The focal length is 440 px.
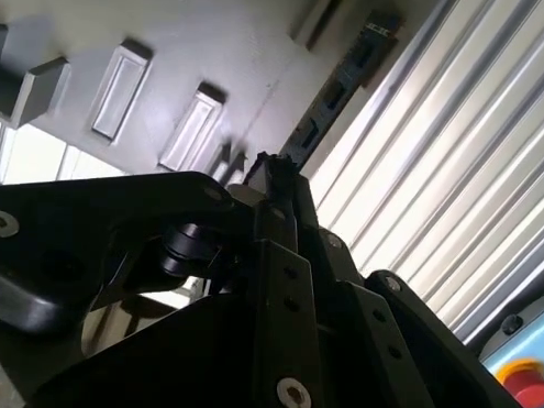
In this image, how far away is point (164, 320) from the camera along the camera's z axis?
0.251ft

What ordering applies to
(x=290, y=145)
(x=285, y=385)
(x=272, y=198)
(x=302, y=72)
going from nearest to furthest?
(x=285, y=385) → (x=272, y=198) → (x=290, y=145) → (x=302, y=72)

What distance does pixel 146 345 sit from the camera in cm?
7.0

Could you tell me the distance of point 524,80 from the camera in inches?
10.27

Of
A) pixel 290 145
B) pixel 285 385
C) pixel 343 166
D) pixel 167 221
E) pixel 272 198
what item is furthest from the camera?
pixel 343 166

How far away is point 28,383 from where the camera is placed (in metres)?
0.060

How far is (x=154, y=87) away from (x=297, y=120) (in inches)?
3.36

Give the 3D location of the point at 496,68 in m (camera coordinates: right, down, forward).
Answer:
(0.132, -0.080, 0.257)

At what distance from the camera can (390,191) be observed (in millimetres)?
294

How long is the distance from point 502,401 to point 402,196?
0.721ft

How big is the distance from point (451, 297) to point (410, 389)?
295 mm

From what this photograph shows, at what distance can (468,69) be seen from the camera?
0.257 metres

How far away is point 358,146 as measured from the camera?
27.8 centimetres

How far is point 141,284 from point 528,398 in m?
0.318

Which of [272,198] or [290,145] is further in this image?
[290,145]

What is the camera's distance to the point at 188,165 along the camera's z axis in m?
0.274

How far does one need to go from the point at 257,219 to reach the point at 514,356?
29.2 centimetres

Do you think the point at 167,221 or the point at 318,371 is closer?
the point at 318,371

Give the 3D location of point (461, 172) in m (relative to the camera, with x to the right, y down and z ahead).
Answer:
(0.125, -0.021, 0.289)

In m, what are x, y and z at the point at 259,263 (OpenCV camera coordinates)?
(-0.003, 0.012, 0.090)

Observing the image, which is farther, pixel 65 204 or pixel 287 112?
pixel 287 112

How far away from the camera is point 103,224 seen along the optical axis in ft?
0.263

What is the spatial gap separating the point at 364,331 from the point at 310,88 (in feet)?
0.628
